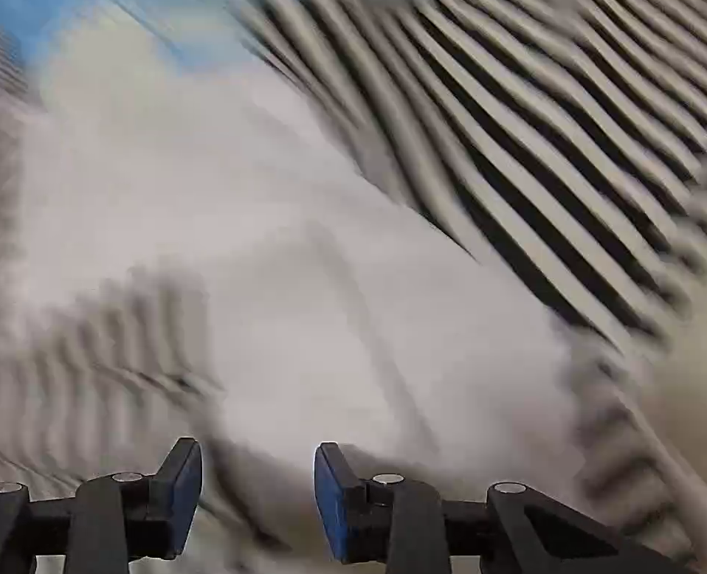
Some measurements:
Out of point 39,316 and point 412,468, which one is the farther away?
A. point 39,316 B. point 412,468
A
Which one's further back, point 235,3 or point 315,225?
A. point 315,225 B. point 235,3
B
Pick the nearer of point 610,427 and point 402,313.
A. point 610,427 B. point 402,313
A
Camera-to-point 91,212 range?
A. 163 mm B. 266 mm
B
